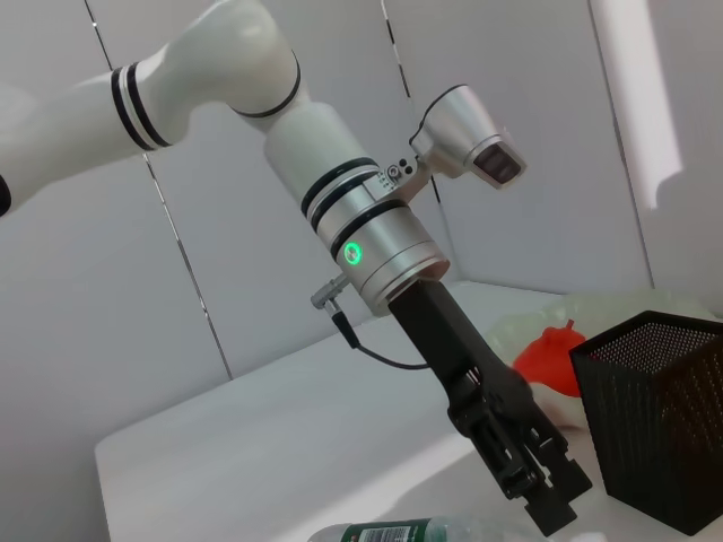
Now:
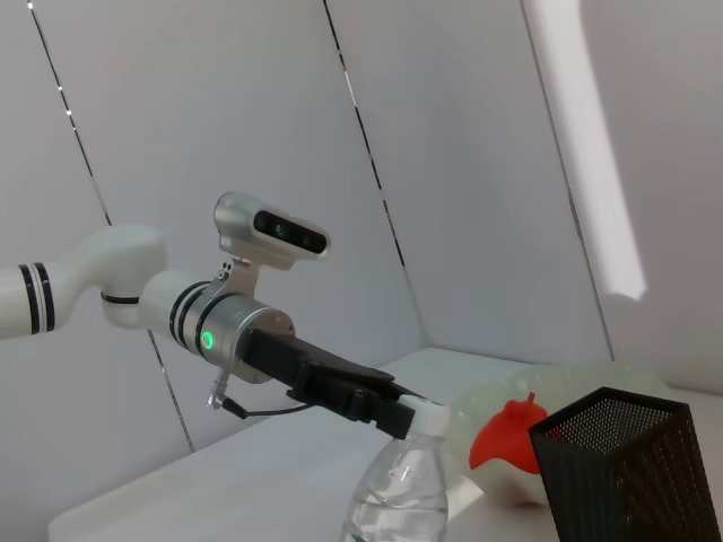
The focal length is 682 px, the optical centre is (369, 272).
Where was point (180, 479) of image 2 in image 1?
[220, 404]
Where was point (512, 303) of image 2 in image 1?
[549, 232]
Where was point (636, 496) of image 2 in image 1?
[680, 416]
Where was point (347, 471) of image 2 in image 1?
[383, 397]
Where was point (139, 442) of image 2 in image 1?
[180, 369]
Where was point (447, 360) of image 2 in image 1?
[482, 292]
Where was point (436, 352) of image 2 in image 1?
[470, 284]
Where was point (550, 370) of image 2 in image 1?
[589, 299]
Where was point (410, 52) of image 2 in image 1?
out of view
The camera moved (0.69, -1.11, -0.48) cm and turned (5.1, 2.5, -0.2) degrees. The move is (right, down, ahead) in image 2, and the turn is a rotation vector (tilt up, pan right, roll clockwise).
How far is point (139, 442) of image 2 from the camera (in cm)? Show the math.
Same point in image 1: (180, 369)
Lens distortion: small
With the camera's turn undone = (180, 369) rotated by (-5.1, -2.5, 0.2) degrees = (144, 433)
Shift in y = 433 - 442 = -9 px, too small to triangulate
Depth by eye: about 95.6 cm
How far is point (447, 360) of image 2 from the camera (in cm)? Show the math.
Same point in image 1: (482, 292)
Lens distortion: small
With the camera's turn undone = (482, 292) rotated by (-5.1, -2.5, 0.2) degrees = (452, 353)
Shift in y = 353 - 360 = -7 px, too small to triangulate
Depth by eye: about 102.8 cm
